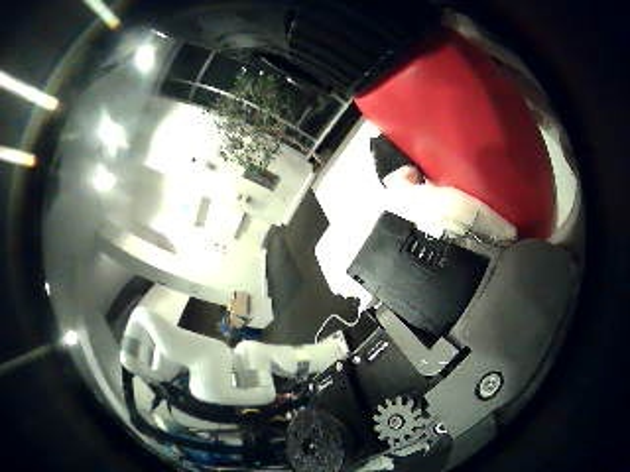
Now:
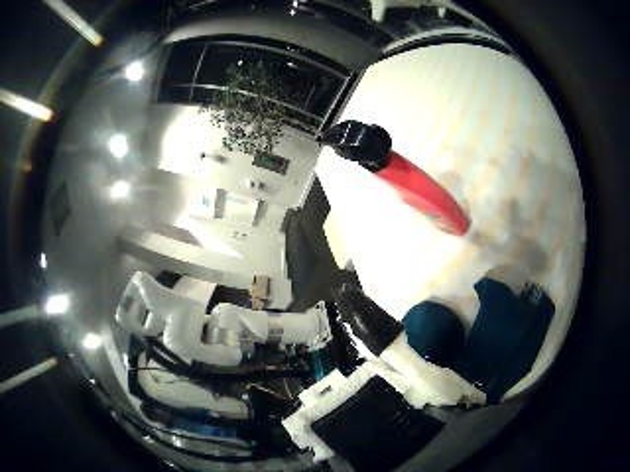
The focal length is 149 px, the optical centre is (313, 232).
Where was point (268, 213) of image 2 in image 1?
[251, 227]
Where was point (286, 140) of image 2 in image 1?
[280, 157]
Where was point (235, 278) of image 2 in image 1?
[211, 291]
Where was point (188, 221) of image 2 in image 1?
[167, 225]
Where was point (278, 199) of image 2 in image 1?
[263, 214]
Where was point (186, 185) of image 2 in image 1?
[170, 188]
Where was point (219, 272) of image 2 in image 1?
[195, 284]
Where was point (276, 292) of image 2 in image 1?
[256, 309]
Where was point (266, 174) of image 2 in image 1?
[254, 187]
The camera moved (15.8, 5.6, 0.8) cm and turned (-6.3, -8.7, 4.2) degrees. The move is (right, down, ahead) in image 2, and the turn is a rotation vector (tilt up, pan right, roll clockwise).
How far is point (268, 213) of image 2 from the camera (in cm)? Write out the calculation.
Same point in image 1: (251, 227)
Lens distortion: small
With the camera's turn undone = (251, 227) rotated by (6.3, 8.7, -4.2) degrees = (275, 215)
Parallax in x = 275 - 268 = 7 px, too small to triangulate
Depth ~ 395.0 cm
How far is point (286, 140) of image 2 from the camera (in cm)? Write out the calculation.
Same point in image 1: (280, 157)
Lens distortion: too large to triangulate
Depth ~ 278.9 cm
